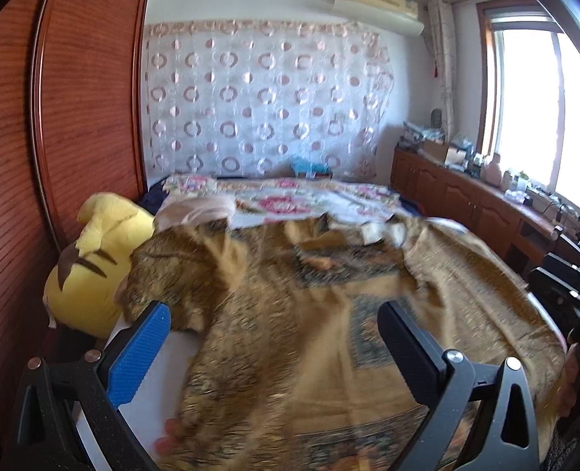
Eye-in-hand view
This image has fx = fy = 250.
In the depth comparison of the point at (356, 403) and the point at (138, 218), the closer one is the point at (356, 403).
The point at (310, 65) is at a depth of 1.74 m.
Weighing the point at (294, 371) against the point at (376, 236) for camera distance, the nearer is the point at (294, 371).
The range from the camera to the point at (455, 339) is 0.23 m.
